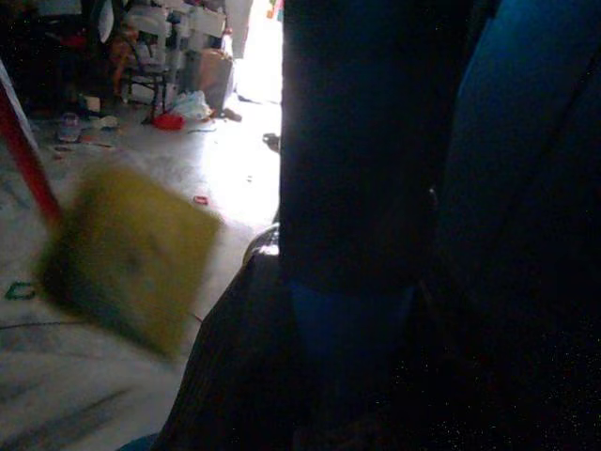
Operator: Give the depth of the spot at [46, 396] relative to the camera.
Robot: 35 in.
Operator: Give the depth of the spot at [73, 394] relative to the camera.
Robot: 36 in.
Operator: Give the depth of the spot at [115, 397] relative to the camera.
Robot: 37 in.
